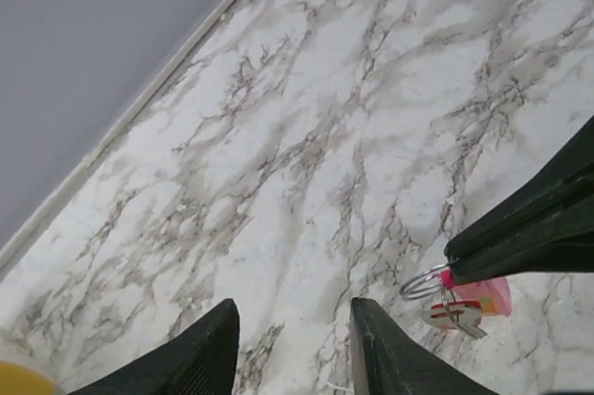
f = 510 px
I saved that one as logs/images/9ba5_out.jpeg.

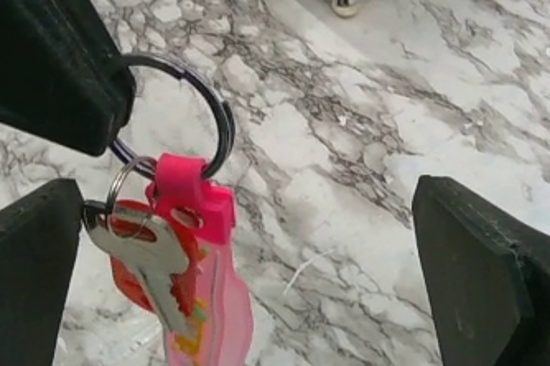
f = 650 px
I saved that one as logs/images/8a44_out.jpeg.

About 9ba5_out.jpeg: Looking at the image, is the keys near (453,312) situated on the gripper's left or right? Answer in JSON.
{"estimate": "right"}
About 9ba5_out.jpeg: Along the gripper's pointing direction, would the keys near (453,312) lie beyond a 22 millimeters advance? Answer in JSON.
{"estimate": true}
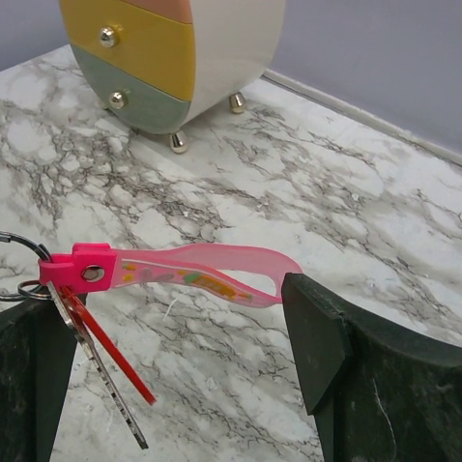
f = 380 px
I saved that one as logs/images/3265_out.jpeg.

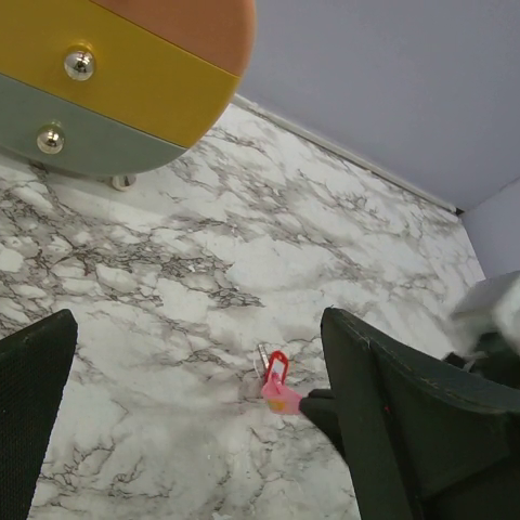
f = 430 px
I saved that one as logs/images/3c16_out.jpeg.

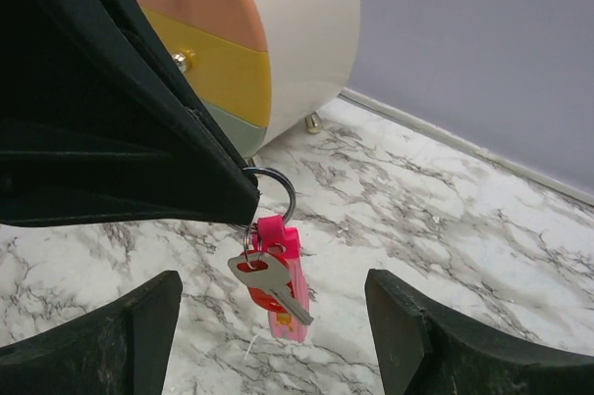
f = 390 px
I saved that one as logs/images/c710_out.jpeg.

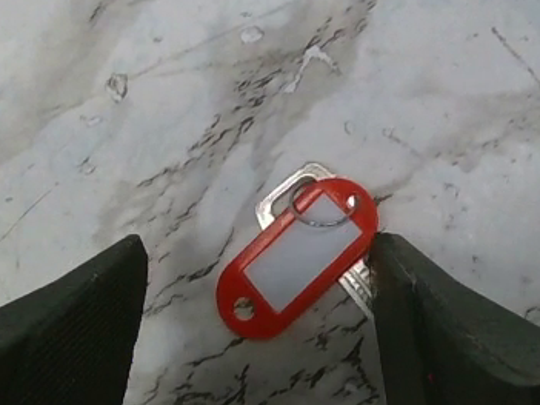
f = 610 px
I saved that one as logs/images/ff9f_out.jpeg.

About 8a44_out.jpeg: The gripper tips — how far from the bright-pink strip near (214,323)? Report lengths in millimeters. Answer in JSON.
{"estimate_mm": 37}
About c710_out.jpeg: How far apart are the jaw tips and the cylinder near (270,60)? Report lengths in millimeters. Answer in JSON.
{"estimate_mm": 274}
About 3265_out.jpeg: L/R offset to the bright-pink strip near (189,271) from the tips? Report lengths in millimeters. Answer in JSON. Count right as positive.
{"right_mm": 3}
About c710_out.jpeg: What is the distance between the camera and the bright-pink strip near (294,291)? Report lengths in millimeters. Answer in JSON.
{"estimate_mm": 164}
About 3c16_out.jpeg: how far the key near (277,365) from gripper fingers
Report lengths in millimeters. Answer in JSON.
{"estimate_mm": 305}
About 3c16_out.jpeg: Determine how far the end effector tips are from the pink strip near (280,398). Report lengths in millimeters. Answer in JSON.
{"estimate_mm": 277}
